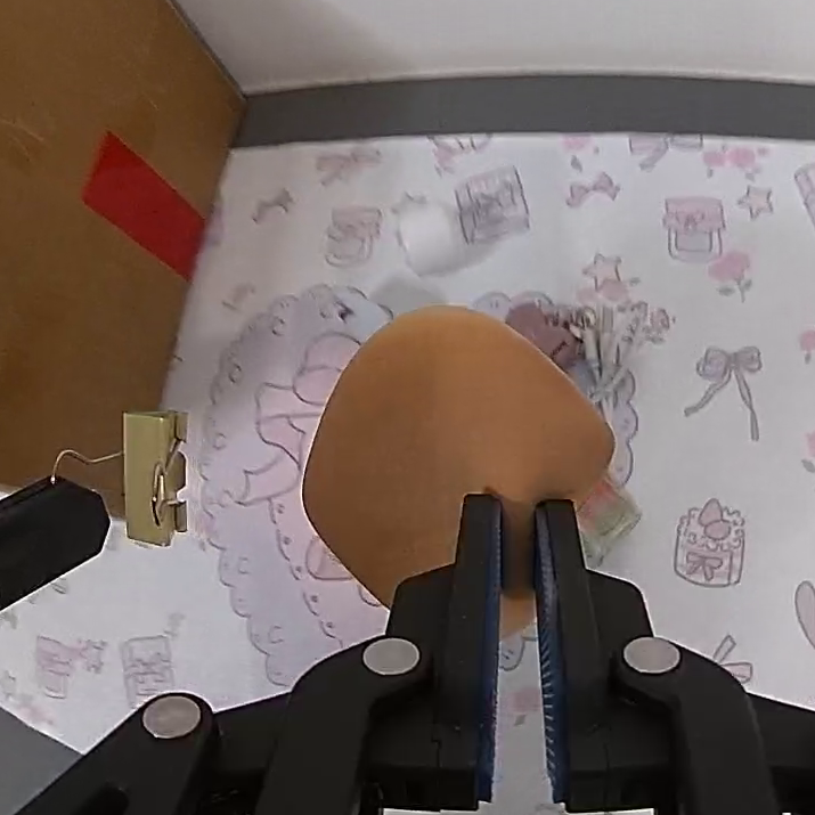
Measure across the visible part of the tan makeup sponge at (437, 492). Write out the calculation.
Physical size ~ 6.1 cm
Opposite edges: (378, 601), (522, 336)
Size in the image = sqrt((522 - 378)**2 + (601 - 336)**2) = 302 px
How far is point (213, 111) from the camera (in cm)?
41.4
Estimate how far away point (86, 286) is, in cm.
31.3
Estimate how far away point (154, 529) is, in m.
0.152
